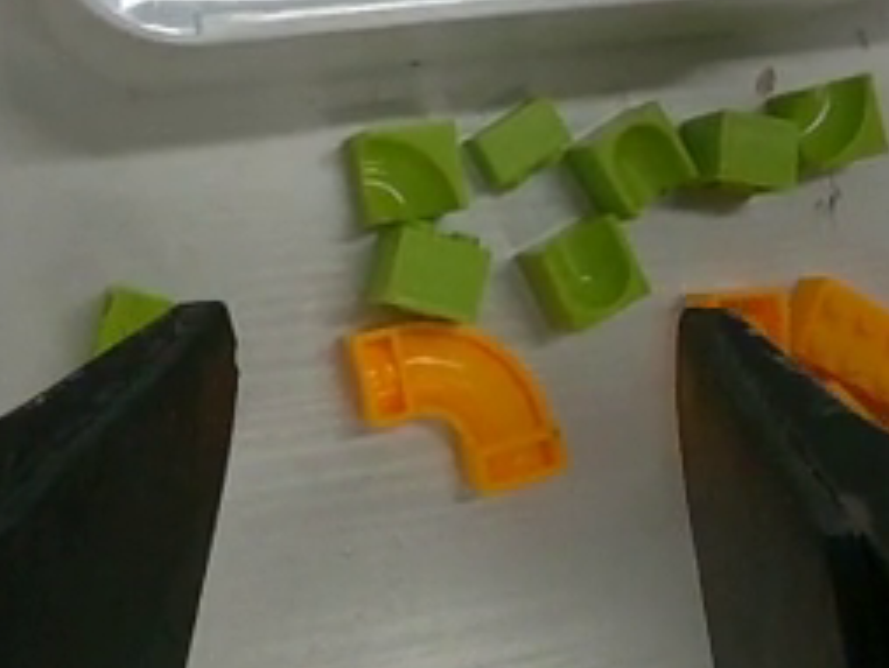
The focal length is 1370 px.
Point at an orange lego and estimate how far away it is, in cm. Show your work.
Pixel: (453, 375)
Edges: (355, 332), (564, 467)
Span in the image = √((564 - 355)² + (467 - 332)²) = 249 px
Actual span ≈ 4.4 cm
Distance = focal length · actual span / span in the image = 1370 · 4.4 / 249 = 24.2 cm
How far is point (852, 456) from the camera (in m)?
0.099
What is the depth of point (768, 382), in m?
0.118
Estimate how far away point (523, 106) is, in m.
0.241
